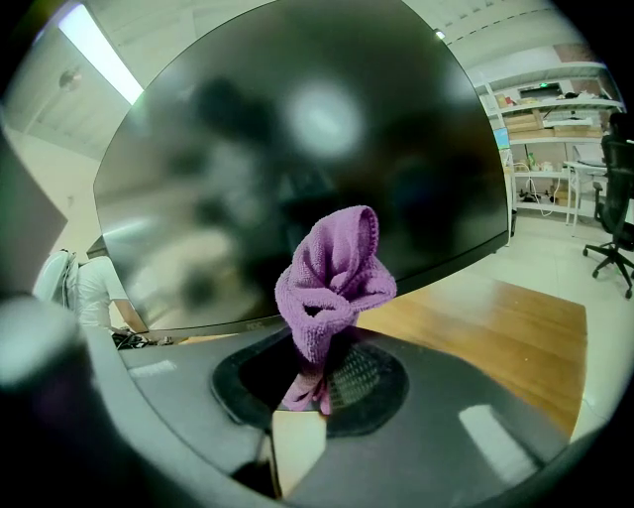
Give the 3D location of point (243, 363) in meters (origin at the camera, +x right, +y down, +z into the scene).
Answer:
(-0.034, 0.052, 0.054)

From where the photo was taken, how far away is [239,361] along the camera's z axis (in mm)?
55

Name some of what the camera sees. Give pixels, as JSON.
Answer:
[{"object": "cloth", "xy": [332, 280]}, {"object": "monitor", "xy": [296, 149]}]

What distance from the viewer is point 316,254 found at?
9.8 cm

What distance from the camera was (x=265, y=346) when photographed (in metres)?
0.071

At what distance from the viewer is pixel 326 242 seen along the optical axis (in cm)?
9.9

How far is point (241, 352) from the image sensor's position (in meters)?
0.061

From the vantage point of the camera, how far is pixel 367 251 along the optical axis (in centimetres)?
9.8

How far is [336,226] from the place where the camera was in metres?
0.098

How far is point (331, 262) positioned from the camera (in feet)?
0.330
